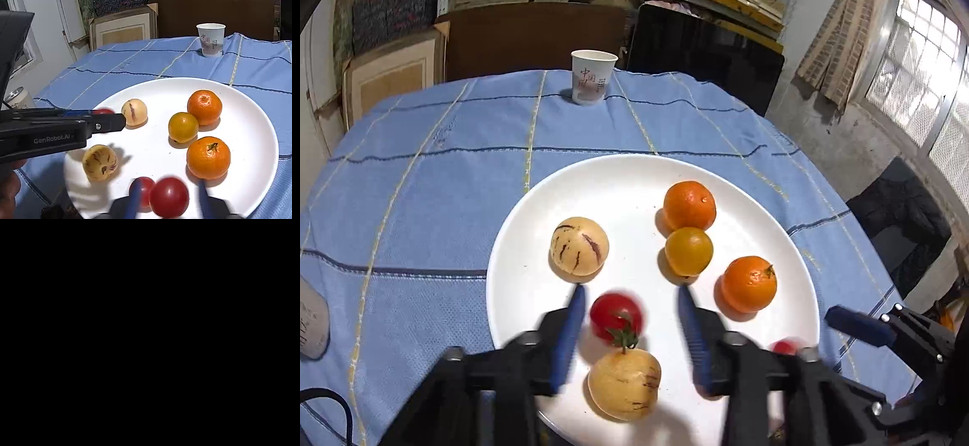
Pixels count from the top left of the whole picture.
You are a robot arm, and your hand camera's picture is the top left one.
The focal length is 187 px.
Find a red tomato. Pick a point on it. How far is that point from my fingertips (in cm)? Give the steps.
Where the fingertips would meet: pixel (171, 188), depth: about 12.9 cm
Red tomato: pixel (169, 197), depth: about 10.8 cm
Forward = object depth - fingertip depth = 10.8 - 12.9 = -2.1 cm
Right of the fingertips: about -0.2 cm
Down from the fingertips: about 0.0 cm
Straight-line distance = sqrt(forward^2 + right^2 + down^2) = sqrt((-2.1)^2 + (-0.2)^2 + 0.0^2) = 2.1 cm
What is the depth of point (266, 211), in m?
0.16
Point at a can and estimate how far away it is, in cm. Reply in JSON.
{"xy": [18, 97], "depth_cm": 28.3}
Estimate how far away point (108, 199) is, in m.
0.19
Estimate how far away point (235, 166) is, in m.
0.20
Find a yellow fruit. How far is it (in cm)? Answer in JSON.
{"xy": [183, 127], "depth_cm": 21.8}
